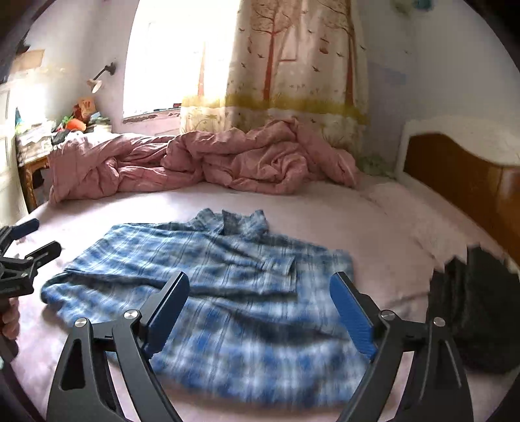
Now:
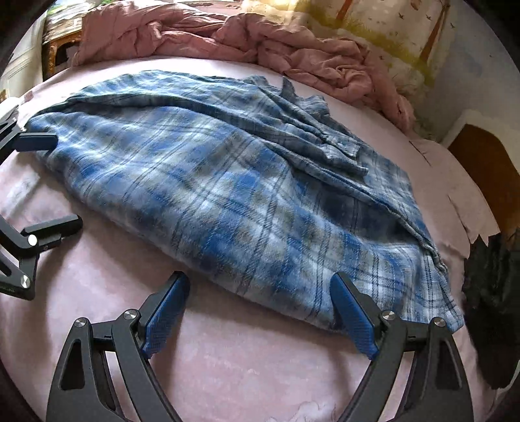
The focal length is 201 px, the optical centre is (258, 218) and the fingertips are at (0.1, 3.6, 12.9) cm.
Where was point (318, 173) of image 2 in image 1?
[250, 314]
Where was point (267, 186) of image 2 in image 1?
[215, 340]
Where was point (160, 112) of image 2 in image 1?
[139, 292]
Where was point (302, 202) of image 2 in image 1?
[242, 339]
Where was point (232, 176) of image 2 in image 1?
[193, 340]
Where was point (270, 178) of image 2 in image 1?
[217, 332]
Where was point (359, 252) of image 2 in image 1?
[278, 365]
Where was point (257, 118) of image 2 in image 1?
[205, 272]
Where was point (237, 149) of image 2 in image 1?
[193, 318]
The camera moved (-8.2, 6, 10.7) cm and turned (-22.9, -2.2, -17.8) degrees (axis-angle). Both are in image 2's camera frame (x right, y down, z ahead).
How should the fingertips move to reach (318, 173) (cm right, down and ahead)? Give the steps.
Match in image 1: (250, 314)
Lens distortion: too large to triangulate
Depth ≈ 18.2 cm
Right of the camera ≈ 5.8 cm
Down from the camera ≈ -4.3 cm
From the fingertips = (right, down, depth) - fingertips = (5.8, -4.3, 18.2) - (0.1, 3.6, 12.9) = (5.7, -7.9, 5.3) cm
Is that point where the fingertips would close? no
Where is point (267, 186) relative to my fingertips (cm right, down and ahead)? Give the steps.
Match in image 1: (215, 340)
Lens distortion: too large to triangulate
Depth ≈ 13.6 cm
Right of the camera = (x - centre x) * depth / focal length = (267 - 258) * 13.6 / 201 = 0.6 cm
Down from the camera = (y - centre y) * depth / focal length = (186 - 218) * 13.6 / 201 = -2.2 cm
From the fingertips = (right, down, depth) - fingertips = (0.6, -2.2, 13.6) - (0.1, 3.6, 12.9) = (0.5, -5.8, 0.7) cm
Is that point where the fingertips would close? no
